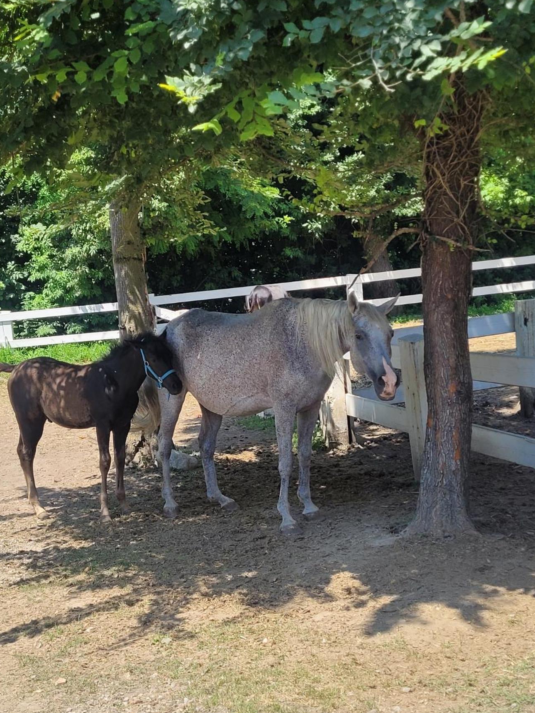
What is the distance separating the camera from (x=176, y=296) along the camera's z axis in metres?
14.8

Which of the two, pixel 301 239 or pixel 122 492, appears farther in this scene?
pixel 301 239

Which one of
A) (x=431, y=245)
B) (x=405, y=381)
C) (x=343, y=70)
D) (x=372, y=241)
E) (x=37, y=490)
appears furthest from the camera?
(x=372, y=241)

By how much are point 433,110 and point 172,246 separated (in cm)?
1535

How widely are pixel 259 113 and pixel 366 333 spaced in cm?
233

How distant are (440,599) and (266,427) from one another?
19.2 ft

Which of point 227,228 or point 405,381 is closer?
point 405,381

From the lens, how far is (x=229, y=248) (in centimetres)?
2123

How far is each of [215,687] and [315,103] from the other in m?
3.00

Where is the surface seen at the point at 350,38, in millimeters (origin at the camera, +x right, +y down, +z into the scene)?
(493, -1902, 4737)

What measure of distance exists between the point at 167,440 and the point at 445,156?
3.50 meters

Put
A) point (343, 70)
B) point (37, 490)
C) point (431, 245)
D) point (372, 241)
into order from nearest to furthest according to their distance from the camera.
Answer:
1. point (343, 70)
2. point (431, 245)
3. point (37, 490)
4. point (372, 241)

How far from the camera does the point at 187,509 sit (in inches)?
275

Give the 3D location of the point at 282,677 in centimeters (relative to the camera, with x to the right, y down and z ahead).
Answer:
(7, 157, 383)

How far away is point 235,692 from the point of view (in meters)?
3.71

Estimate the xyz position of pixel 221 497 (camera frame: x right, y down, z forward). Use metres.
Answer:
(-0.41, 1.26, 7.00)

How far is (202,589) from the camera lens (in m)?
5.09

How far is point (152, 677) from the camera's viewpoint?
156 inches

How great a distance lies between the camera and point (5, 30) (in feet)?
15.5

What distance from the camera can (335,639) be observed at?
419 centimetres

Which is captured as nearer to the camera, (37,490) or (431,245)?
(431,245)

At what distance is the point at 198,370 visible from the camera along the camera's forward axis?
681 cm

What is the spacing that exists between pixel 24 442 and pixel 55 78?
395 centimetres
